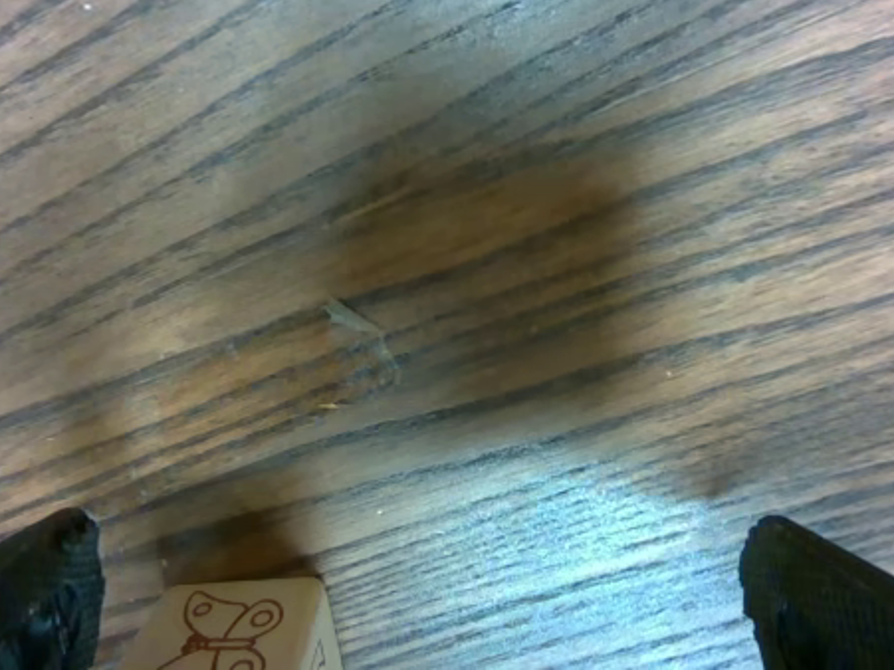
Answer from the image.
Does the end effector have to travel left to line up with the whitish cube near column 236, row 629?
yep
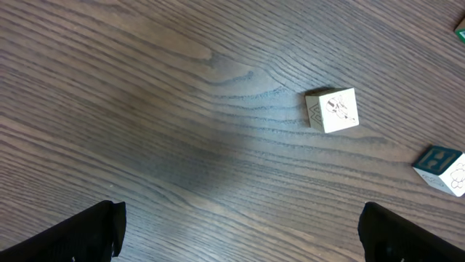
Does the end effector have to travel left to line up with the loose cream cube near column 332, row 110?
nope
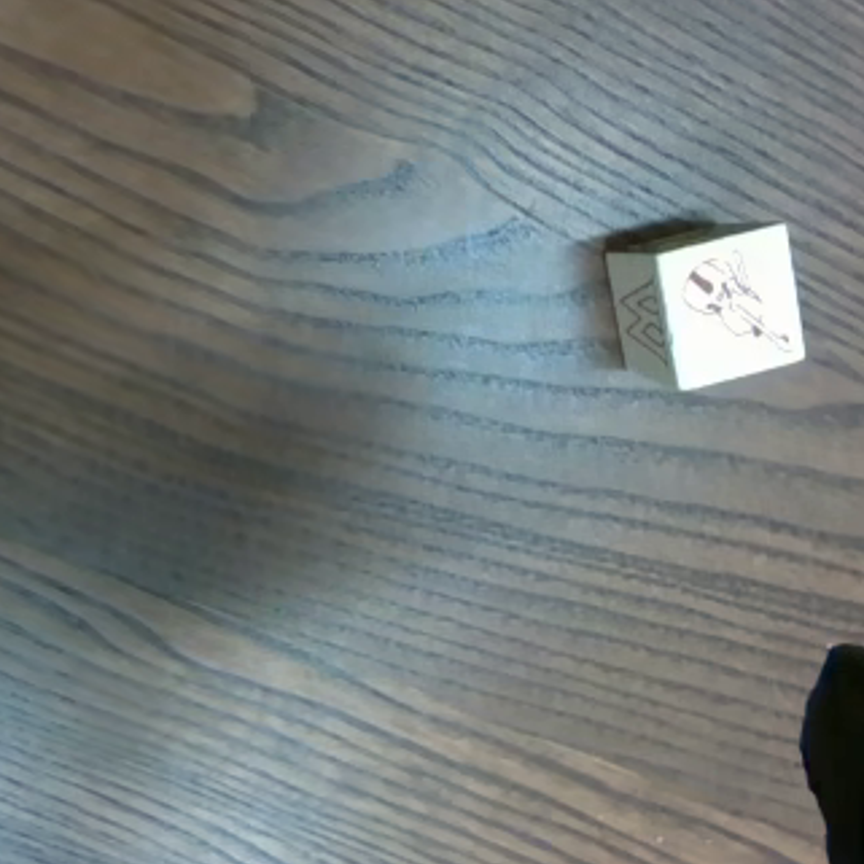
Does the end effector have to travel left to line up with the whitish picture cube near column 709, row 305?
nope
